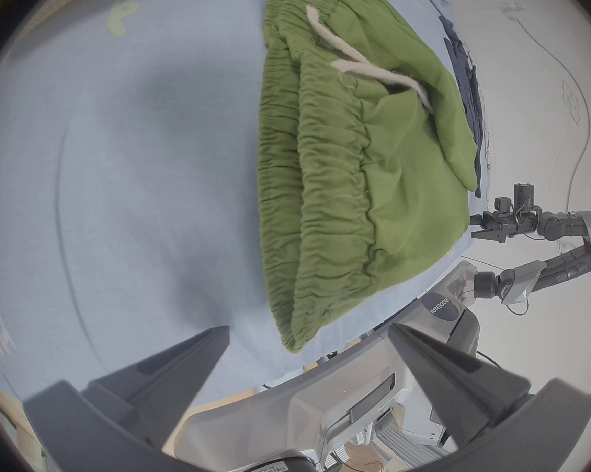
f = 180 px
The estimated distance from the surface at (171, 121) to the surface at (224, 139) is 29 mm.
Between the surface at (352, 97) and the surface at (265, 341), the one that lies farther from the camera is the surface at (265, 341).
The surface at (171, 121) has a depth from the camera of 68 mm.
The distance from the camera to the surface at (446, 259) is 287 mm.
Comparing how far the surface at (224, 139) and the surface at (349, 340) are from the camera, the farther is the surface at (349, 340).
From the viewpoint of this photo, the surface at (455, 303) is 243 mm away.
